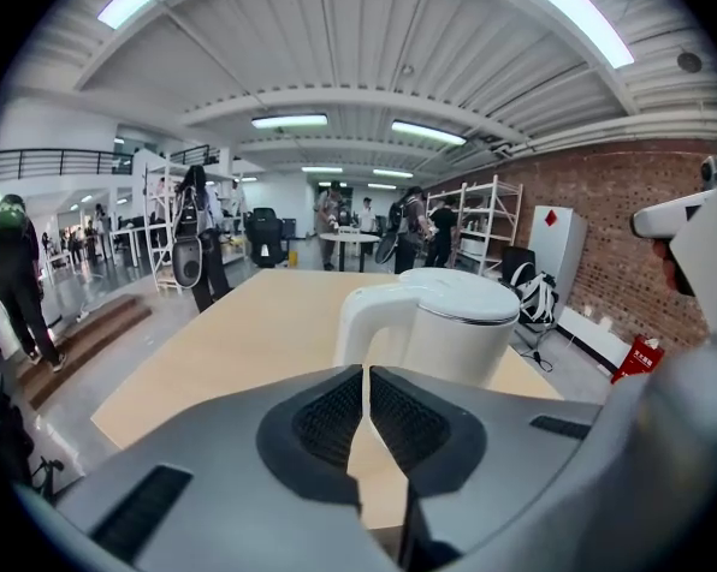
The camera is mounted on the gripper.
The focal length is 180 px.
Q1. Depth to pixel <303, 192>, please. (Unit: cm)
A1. 512.8cm

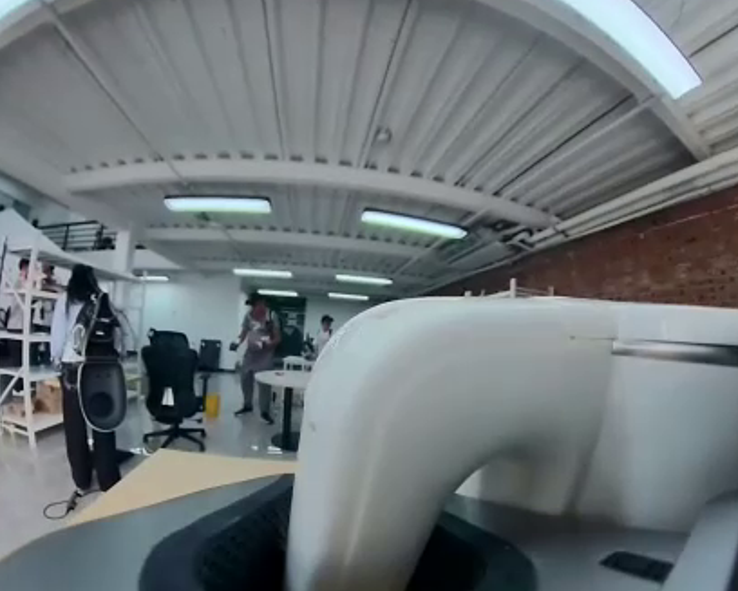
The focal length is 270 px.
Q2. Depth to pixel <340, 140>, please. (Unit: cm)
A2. 229.4cm

